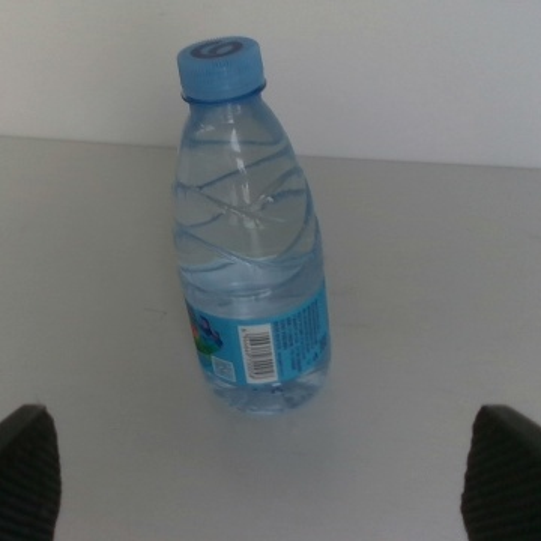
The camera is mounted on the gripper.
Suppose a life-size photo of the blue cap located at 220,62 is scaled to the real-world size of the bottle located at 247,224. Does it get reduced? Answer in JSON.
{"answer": "no"}
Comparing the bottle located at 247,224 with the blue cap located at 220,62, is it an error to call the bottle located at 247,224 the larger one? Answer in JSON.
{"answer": "no"}
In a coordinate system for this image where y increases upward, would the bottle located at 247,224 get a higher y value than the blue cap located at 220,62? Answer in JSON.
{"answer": "no"}
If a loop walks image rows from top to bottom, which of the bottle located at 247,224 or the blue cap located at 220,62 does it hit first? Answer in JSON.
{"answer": "the blue cap"}
